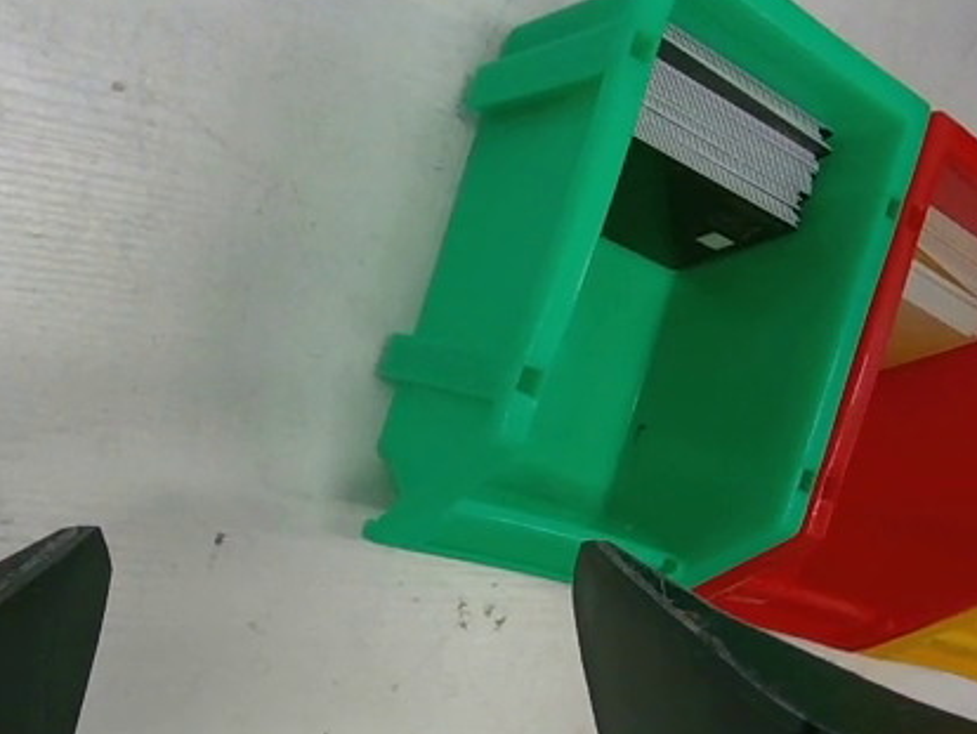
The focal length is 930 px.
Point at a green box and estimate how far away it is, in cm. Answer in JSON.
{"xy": [595, 392], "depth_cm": 34.2}
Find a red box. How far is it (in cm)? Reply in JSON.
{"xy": [909, 534], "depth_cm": 37.2}
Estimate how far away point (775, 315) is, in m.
0.304
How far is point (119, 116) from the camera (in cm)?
25.4
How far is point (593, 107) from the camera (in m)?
0.238
